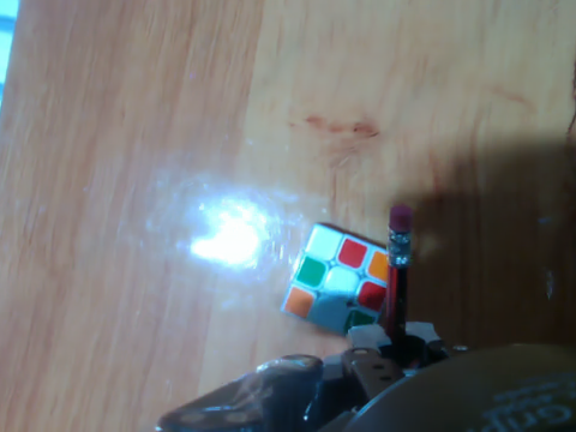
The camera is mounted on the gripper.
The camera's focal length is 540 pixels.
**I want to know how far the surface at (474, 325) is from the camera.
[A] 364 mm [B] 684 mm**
A

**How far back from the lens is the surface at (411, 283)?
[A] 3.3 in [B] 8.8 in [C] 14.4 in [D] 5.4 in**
C

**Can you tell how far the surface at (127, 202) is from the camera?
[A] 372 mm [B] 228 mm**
A

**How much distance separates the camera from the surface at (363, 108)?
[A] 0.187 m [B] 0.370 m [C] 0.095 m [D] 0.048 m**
B

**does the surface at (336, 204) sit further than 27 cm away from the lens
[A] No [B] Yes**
B

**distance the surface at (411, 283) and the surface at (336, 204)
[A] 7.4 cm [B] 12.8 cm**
A

